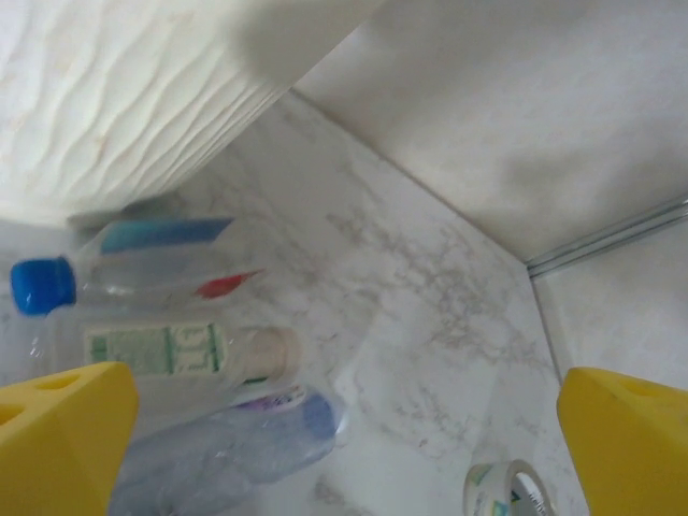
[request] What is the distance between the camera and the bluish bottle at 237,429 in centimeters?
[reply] 24.7 centimeters
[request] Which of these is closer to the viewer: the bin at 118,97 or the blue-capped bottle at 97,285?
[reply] The bin
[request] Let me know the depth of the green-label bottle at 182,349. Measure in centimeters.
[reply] 23.3 centimeters
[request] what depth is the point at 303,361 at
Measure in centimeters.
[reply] 36.6 centimeters
